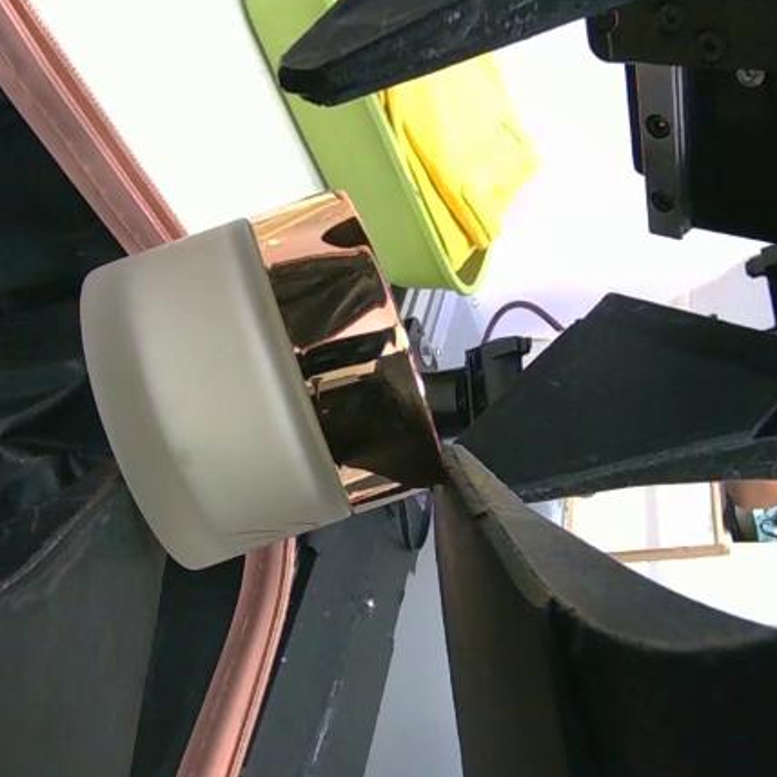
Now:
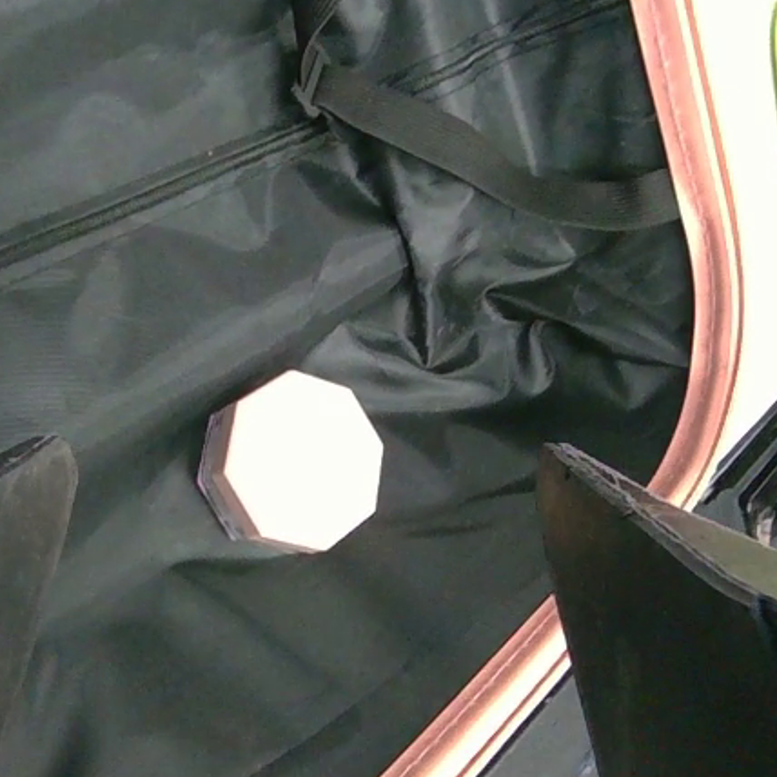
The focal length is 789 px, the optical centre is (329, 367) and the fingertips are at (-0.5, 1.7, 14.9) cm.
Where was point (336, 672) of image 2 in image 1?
out of view
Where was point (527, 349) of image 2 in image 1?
[74, 478]
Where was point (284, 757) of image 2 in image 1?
out of view
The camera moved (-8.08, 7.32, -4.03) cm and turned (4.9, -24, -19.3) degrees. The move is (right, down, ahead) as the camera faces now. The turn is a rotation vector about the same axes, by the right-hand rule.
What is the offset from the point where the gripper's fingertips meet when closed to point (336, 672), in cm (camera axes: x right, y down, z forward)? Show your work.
Same point in image 1: out of view, so can't triangulate
Estimated depth ~ 27.2 cm
Right of the camera = (x - centre x) * depth / focal length = (336 - 329) * 27.2 / 789 = 0.2 cm
Down from the camera = (y - centre y) * depth / focal length = (672 - 367) * 27.2 / 789 = 10.5 cm
From the fingertips = (right, down, depth) - fingertips = (0.2, 10.5, 27.2) - (-0.5, 1.7, 14.9) = (0.7, 8.8, 12.3) cm
Between the fingers? no
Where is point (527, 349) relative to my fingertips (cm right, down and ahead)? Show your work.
Same point in image 1: (74, 478)
Lens distortion: small
With the camera's turn undone = (74, 478) rotated by (-4.9, 24, 19.3) degrees = (374, 507)
Disparity in y = 507 - 349 = 158 px
Pixels from centre = 507 - 367 = 140 px
Depth = (focal length * move down - pixels from centre * move ahead) / disparity = (789 * 7.32 - 140 * (-4.03)) / 158 = (5775.48 - (-564.2)) / 158 = 6339.68 / 158 = 40.1 cm
Right of the camera = (x - centre x) * depth / focal length = (527 - 329) * 40.1 / 789 = 10.1 cm
Down from the camera = (y - centre y) * depth / focal length = (349 - 367) * 40.1 / 789 = -0.9 cm
From the fingertips = (right, down, depth) - fingertips = (10.1, -0.9, 40.1) - (-0.5, 1.7, 14.9) = (10.6, -2.6, 25.2) cm
Between the fingers? no
